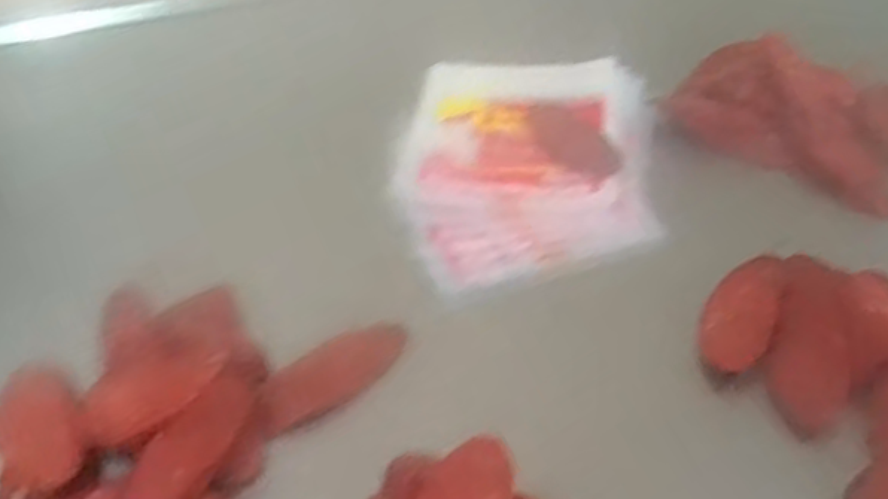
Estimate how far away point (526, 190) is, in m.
0.659
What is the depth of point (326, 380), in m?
0.496
